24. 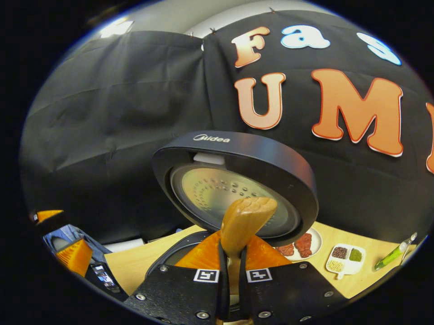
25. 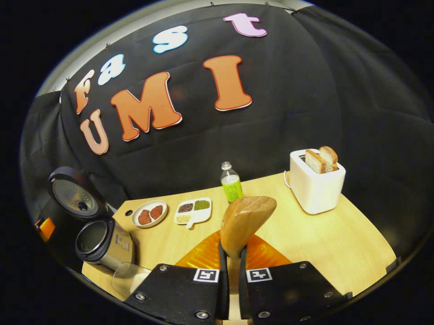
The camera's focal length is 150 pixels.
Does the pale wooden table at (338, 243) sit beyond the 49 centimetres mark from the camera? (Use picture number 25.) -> no
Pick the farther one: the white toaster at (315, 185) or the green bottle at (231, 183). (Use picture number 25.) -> the green bottle
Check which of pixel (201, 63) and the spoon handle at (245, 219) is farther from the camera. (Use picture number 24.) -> pixel (201, 63)
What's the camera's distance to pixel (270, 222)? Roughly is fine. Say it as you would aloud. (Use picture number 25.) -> forty centimetres
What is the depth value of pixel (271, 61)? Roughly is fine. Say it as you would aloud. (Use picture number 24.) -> forty-eight centimetres
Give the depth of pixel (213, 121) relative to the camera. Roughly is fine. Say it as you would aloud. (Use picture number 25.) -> sixty-two centimetres
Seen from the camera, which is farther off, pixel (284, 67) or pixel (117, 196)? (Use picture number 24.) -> pixel (117, 196)
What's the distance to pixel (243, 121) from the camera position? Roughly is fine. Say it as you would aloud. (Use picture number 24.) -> seventy-three centimetres
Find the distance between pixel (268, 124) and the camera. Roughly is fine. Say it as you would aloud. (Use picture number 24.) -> sixty-one centimetres
